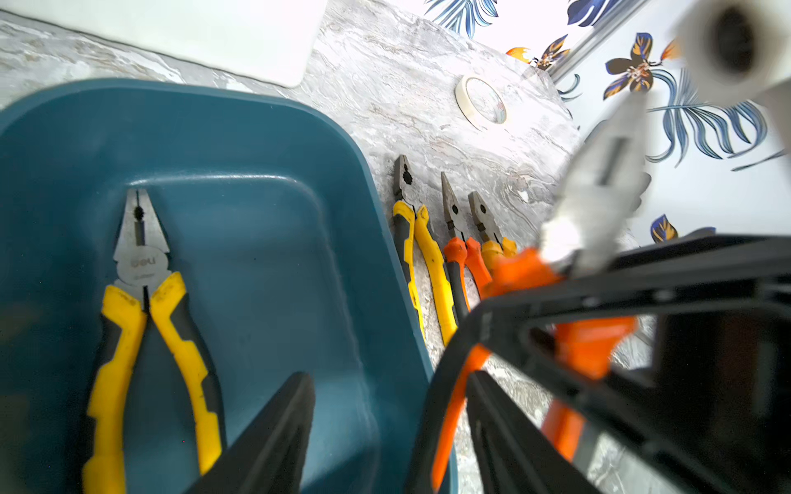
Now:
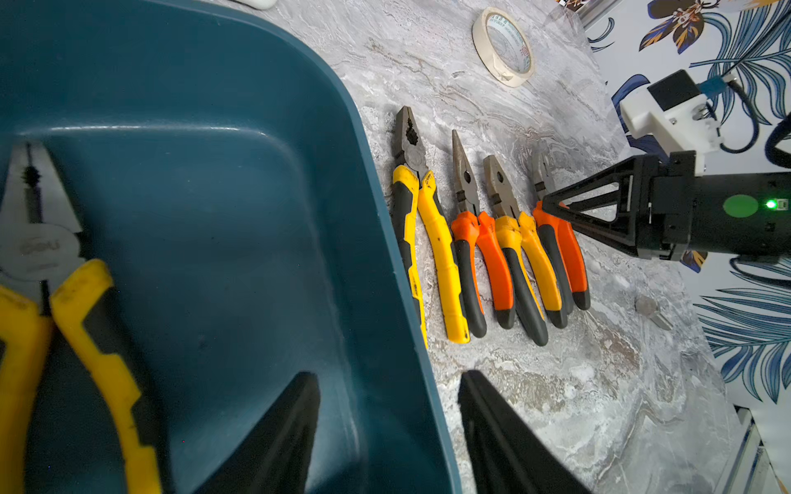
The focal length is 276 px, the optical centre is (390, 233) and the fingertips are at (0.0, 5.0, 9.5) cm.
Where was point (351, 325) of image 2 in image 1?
[363, 329]
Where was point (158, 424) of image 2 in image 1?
[218, 396]
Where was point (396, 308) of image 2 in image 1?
[401, 315]
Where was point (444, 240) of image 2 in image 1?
[437, 261]
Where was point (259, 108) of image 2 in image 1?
[290, 161]
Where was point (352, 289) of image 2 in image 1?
[363, 299]
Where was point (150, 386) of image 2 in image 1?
[212, 368]
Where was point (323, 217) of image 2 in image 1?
[339, 243]
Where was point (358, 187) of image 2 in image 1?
[367, 219]
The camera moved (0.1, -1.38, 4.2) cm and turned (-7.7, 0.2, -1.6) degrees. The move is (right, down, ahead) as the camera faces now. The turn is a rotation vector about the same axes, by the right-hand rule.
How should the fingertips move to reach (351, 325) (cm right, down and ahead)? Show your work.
Same point in image 1: (363, 329)
Lens distortion: small
Without the rotation = (363, 329) rotated by (7.7, -0.2, 1.6) degrees = (361, 288)
Disparity in y = 288 − 325 = -37 px
Pixels from centre = 288 − 233 = 55 px
Depth = (focal length × move down − pixels from centre × move ahead) ÷ disparity = (276 × (-1.38) − 55 × 4.2) ÷ (-37) = (-380.88 − 231) ÷ (-37) = -611.88 ÷ (-37) = 16.5 cm
Right of the camera ≈ -2.3 cm
Down from the camera ≈ 5.1 cm
Offset = (right, down, depth) − fingertips = (-2.3, 5.1, 16.5) − (0.0, 5.0, 9.5) = (-2.3, 0.1, 7.0) cm
Would the fingertips close on that exact spot? no
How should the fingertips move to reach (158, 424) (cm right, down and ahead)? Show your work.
Same point in image 1: (218, 396)
Lens distortion: small
Without the rotation = (218, 396) rotated by (7.7, -0.2, 1.6) degrees = (224, 345)
Disparity in y = 345 − 424 = -79 px
Pixels from centre = 345 − 233 = 112 px
Depth = (focal length × move down − pixels from centre × move ahead) ÷ disparity = (276 × (-1.38) − 112 × 4.2) ÷ (-79) = (-380.88 − 470.4) ÷ (-79) = -851.28 ÷ (-79) = 10.8 cm
Right of the camera ≈ -9.1 cm
Down from the camera ≈ 7.0 cm
Offset = (right, down, depth) − fingertips = (-9.1, 7.0, 10.8) − (0.0, 5.0, 9.5) = (-9.1, 2.0, 1.3) cm
Would the fingertips close on that exact spot? no
